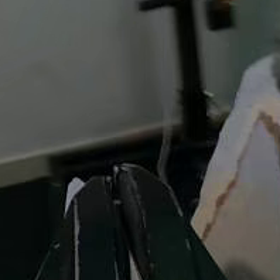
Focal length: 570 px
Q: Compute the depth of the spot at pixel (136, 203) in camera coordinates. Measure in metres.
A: About 0.089m from the camera.
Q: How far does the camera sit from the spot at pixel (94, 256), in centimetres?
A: It's roughly 8.0cm from the lens.
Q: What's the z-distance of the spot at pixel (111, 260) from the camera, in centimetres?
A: Depth: 8.0cm.
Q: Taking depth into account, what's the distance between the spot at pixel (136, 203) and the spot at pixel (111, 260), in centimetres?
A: They're about 1.2cm apart.
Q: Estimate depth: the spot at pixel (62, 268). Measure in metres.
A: Approximately 0.080m.
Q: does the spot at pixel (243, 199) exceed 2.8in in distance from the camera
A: Yes.
